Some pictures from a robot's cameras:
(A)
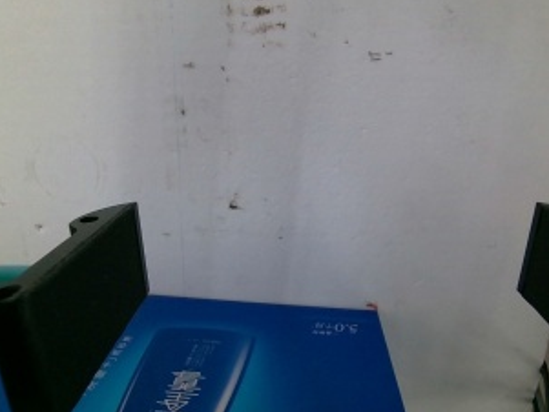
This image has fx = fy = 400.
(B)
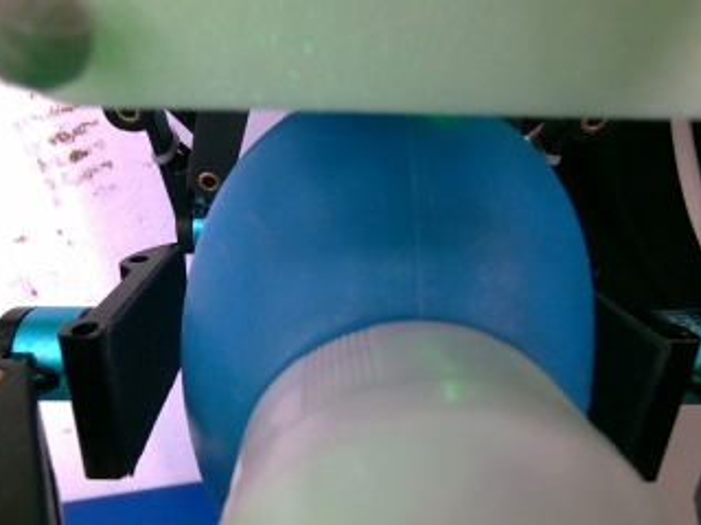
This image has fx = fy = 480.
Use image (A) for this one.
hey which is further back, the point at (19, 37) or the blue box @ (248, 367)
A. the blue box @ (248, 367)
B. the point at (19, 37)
B
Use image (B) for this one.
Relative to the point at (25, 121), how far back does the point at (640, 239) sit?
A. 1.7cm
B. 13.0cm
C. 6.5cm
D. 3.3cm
B
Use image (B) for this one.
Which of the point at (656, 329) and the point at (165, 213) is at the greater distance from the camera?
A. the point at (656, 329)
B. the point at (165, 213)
B
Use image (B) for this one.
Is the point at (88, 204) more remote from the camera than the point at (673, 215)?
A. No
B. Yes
A
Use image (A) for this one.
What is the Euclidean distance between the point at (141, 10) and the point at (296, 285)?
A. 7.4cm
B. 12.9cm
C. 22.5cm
C
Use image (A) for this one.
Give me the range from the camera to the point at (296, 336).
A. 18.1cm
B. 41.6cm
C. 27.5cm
C
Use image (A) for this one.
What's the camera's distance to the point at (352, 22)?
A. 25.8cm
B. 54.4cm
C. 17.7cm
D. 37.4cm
A
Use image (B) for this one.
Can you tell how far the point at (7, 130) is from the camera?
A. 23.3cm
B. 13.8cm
A
